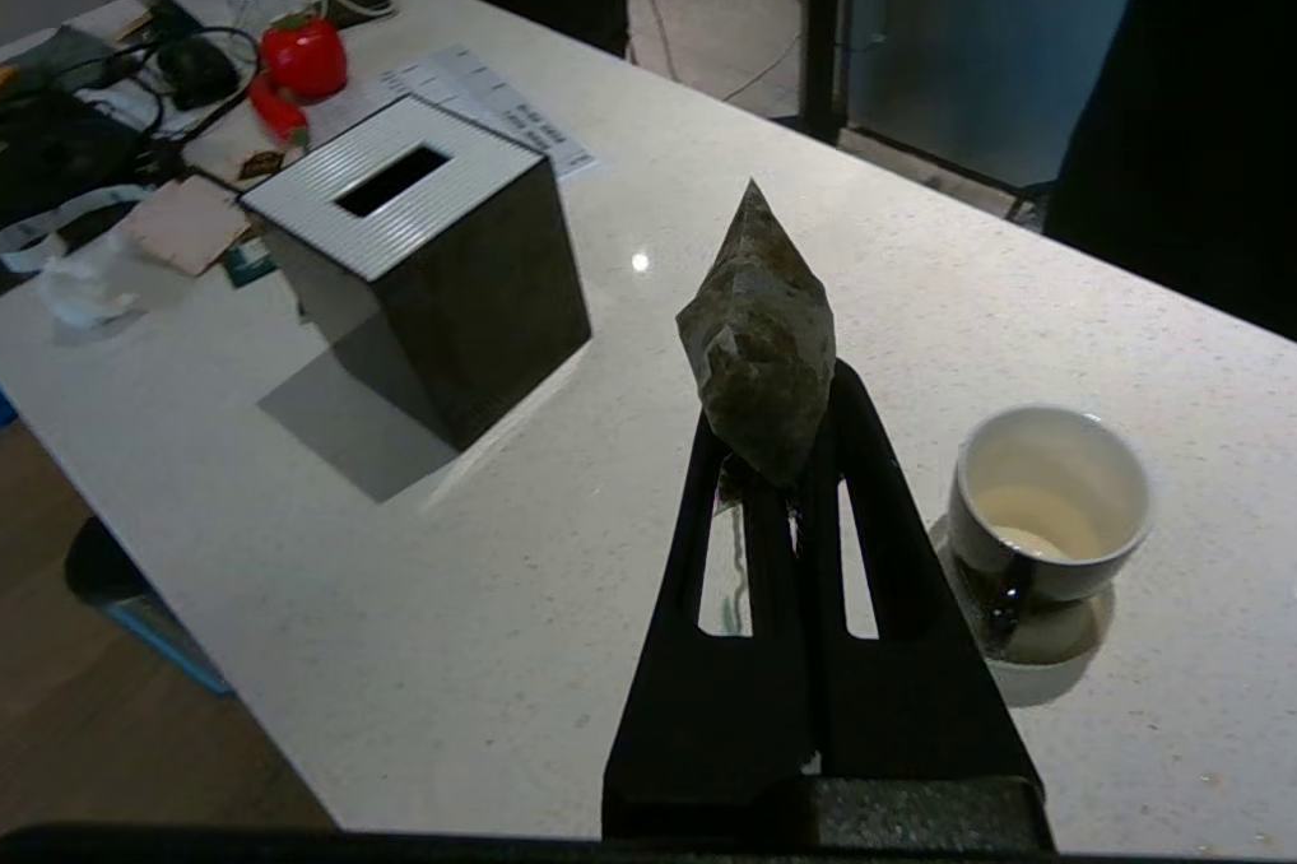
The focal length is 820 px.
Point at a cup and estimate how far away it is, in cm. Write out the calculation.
Pixel: (1050, 483)
Edge pixels: (1013, 409), (1080, 599)
Span in pixels = √((1080 − 1013)² + (599 − 409)²) = 201 px
Real span ≈ 9.6 cm
Distance from the camera = focal length × real span / span in pixels = 820 × 9.6 / 201 = 39.2 cm
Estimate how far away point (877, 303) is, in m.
0.595
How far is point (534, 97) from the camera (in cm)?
82.0
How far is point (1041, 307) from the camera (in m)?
0.577
